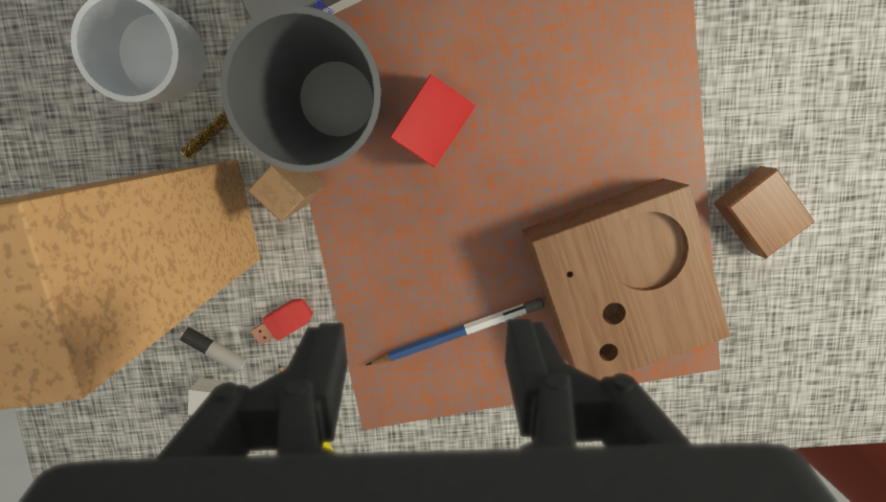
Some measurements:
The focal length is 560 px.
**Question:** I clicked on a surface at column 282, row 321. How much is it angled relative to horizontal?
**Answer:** 0 deg

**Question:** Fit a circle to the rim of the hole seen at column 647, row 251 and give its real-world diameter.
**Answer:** 4.8 centimeters

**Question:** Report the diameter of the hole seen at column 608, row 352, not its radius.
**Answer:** 1.2 centimeters

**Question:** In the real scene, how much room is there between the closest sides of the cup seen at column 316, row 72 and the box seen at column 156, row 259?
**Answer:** 3.8 centimeters

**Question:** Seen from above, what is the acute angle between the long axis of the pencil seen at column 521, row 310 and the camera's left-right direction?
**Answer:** 20 deg

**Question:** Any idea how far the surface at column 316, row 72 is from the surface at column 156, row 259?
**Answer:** 15.7 centimeters

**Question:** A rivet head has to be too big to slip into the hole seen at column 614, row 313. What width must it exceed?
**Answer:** 1.4 centimeters

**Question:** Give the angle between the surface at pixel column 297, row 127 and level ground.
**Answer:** 83 deg

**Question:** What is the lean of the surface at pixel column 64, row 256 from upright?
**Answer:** 0 deg

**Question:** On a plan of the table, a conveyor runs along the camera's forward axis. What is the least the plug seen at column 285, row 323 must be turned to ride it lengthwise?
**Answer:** 62 deg

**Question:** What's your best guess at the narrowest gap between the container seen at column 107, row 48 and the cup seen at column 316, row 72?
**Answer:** 5.1 centimeters

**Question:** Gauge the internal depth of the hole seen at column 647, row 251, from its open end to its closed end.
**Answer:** 0.6 centimeters

